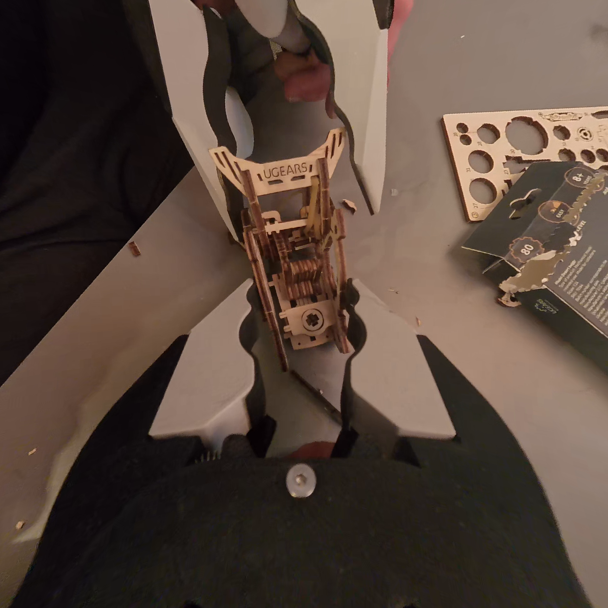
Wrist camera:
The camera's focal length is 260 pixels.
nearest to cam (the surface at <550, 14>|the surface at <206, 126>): surface at <206, 126>
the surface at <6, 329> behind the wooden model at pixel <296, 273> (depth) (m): 0.03
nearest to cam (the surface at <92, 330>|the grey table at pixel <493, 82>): surface at <92, 330>
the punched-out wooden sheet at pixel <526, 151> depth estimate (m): 0.20
